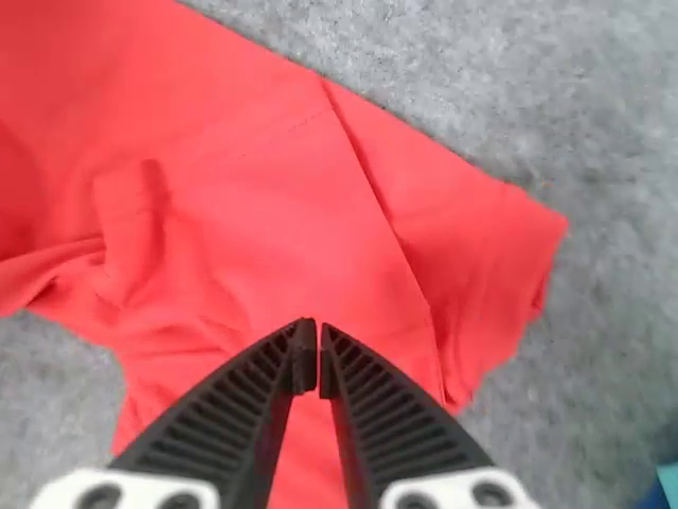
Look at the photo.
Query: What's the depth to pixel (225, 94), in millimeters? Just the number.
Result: 195
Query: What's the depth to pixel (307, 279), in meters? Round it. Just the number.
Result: 0.20
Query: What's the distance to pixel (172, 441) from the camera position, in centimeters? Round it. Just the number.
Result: 9
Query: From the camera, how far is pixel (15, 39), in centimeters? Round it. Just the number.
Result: 19
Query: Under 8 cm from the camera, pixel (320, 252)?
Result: No
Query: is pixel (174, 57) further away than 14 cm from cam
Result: Yes
